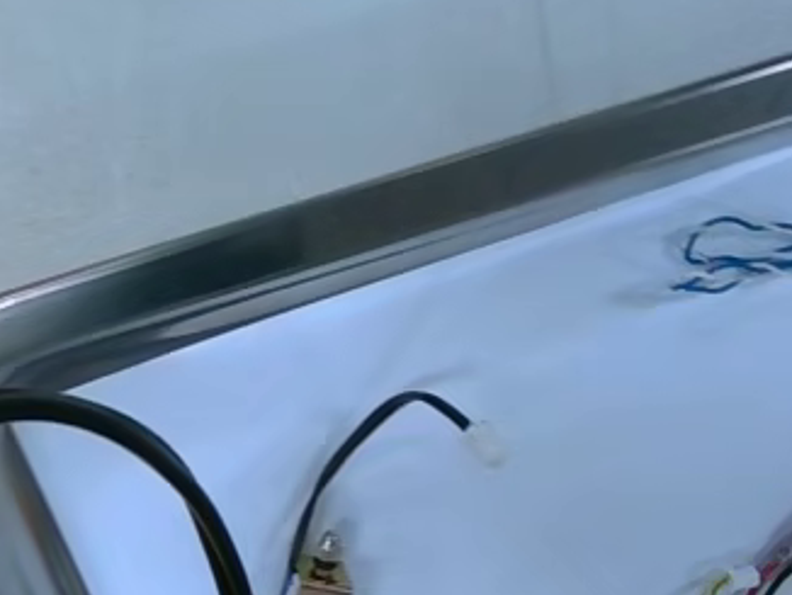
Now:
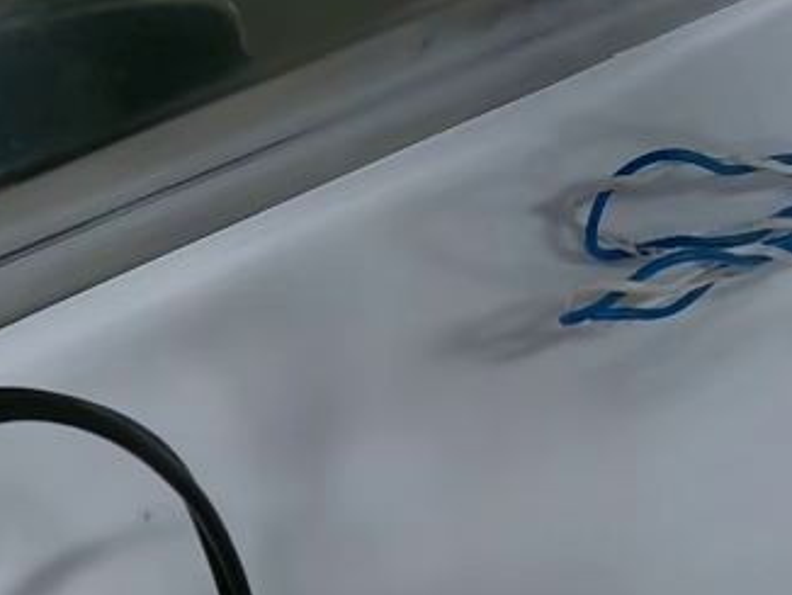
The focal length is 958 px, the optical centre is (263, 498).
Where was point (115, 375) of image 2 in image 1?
[462, 295]
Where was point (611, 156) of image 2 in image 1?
[702, 216]
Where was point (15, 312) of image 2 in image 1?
[426, 261]
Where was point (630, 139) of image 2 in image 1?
[710, 209]
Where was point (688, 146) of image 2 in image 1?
[737, 216]
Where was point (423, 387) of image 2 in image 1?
[599, 316]
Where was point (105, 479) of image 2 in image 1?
[447, 344]
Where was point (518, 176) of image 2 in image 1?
[657, 221]
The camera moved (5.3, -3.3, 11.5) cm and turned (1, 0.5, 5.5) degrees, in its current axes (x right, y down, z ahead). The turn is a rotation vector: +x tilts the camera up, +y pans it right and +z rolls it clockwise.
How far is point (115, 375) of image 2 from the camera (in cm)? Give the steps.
In image 1: (462, 295)
Lens distortion: small
Corrected for the turn = (462, 295) rotated by (-1, -0.5, -5.5) degrees = (433, 295)
Shift in x = 433 − 115 = 318 px
Pixels from centre = 433 − 263 = 170 px
Depth = (focal length × move right − pixels from centre × move ahead) ÷ shift = (958 × 5.3 − 170 × 11.5) ÷ 318 = (5077.4 − 1955) ÷ 318 = 3122.4 ÷ 318 = 9.8 cm
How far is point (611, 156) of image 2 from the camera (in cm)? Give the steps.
In image 1: (702, 216)
Lens distortion: small
Corrected for the turn = (702, 216) rotated by (-1, -0.5, -5.5) degrees = (662, 195)
Shift in x = 662 − 611 = 51 px
Pixels from centre = 662 − 263 = 399 px
Depth = (focal length × move right − pixels from centre × move ahead) ÷ shift = (958 × 5.3 − 399 × 11.5) ÷ 51 = (5077.4 − 4588.5) ÷ 51 = 488.9 ÷ 51 = 9.6 cm
